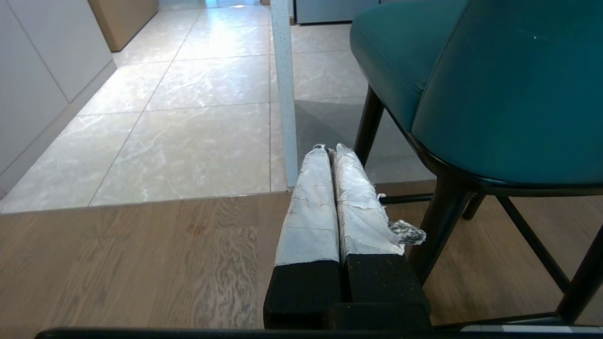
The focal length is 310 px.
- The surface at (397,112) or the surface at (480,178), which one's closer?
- The surface at (480,178) is closer to the camera.
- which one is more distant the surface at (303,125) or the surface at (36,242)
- The surface at (303,125).
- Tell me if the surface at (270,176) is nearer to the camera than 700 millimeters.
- no
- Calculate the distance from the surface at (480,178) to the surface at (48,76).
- Around 1694 millimeters.
